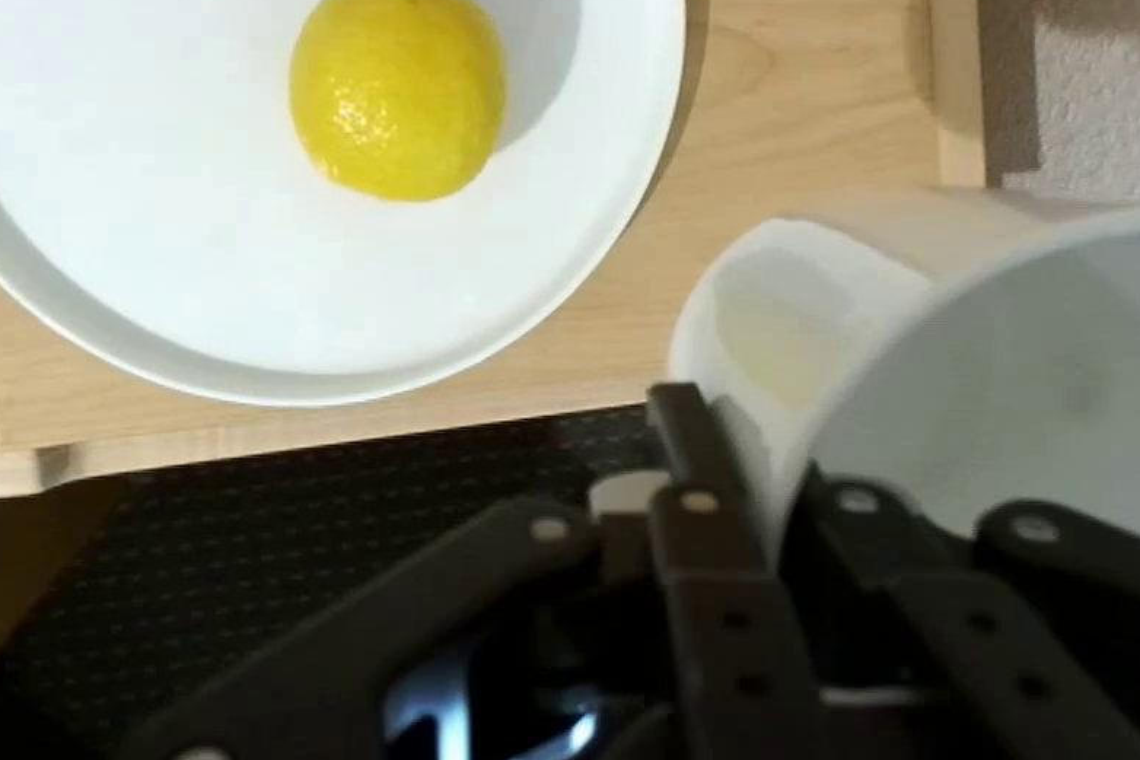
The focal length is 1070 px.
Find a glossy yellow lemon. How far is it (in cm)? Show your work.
Pixel: (394, 70)
Edge pixels: (290, 79), (505, 79)
Size in pixels = 505 − 290 = 215 px
Real size ≈ 6.4 cm
Depth = focal length × real size / size in pixels = 1070 × 6.4 / 215 = 31.9 cm
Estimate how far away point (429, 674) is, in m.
0.098
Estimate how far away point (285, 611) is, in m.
1.153
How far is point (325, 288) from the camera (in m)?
0.379
